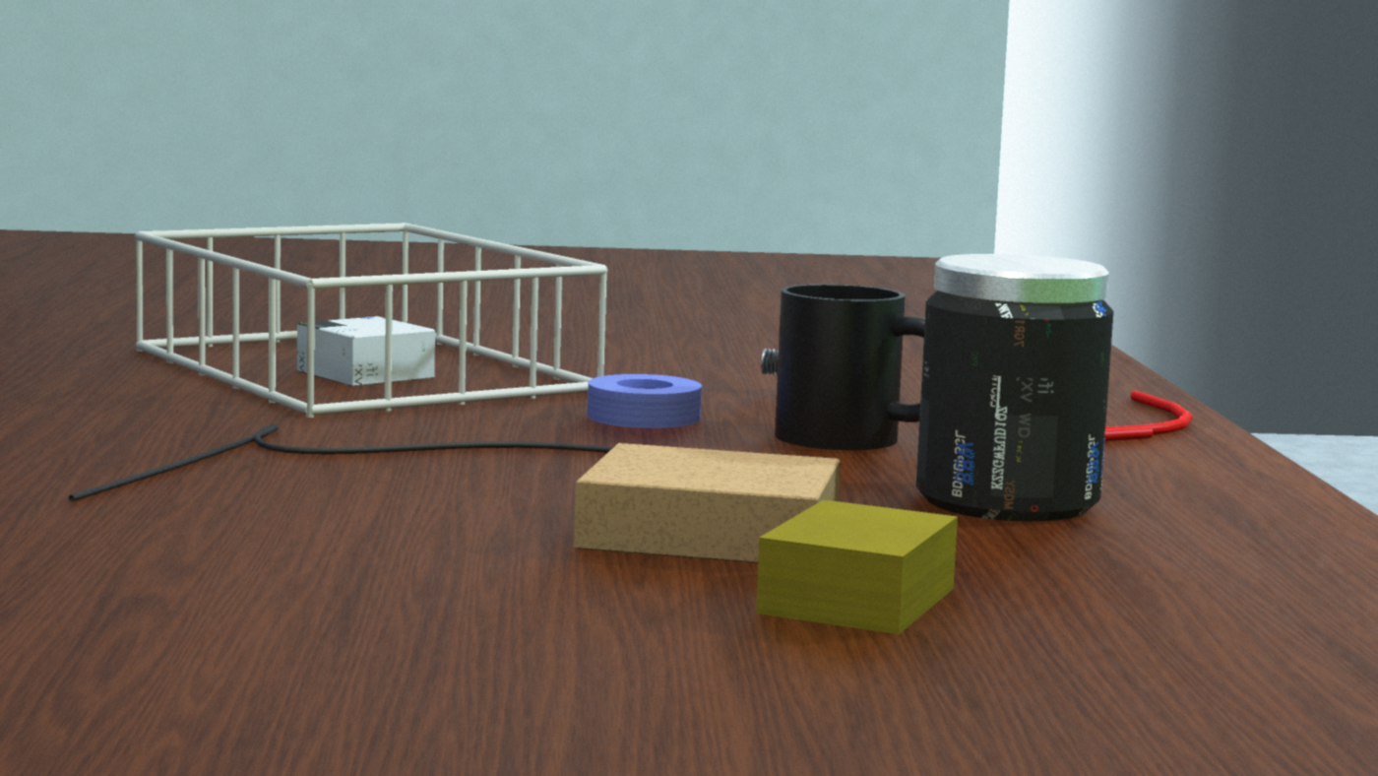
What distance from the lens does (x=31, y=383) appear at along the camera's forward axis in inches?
49.97

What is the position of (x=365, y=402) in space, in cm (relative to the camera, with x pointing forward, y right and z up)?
(121.6, -17.9, -0.8)

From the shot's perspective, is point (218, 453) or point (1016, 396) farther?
point (218, 453)

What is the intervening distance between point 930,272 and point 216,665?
50.80 inches

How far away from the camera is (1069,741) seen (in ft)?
2.323

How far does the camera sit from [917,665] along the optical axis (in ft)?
2.573

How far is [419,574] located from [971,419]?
275 millimetres

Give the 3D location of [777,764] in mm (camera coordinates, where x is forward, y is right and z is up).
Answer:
(676, 27, -116)

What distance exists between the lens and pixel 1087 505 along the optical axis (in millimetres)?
1021

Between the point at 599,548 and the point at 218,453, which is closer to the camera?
the point at 599,548

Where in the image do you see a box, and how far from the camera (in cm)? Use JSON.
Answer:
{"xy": [363, 351], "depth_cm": 129.7}

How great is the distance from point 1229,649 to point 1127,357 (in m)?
0.713

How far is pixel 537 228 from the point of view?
527.9 centimetres

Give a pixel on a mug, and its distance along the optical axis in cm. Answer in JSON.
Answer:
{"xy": [842, 366], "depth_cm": 115.4}

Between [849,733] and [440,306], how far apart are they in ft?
2.623

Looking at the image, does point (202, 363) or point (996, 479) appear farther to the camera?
point (202, 363)

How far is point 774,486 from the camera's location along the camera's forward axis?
0.928m

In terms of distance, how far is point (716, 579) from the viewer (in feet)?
2.924

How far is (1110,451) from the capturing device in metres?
1.185
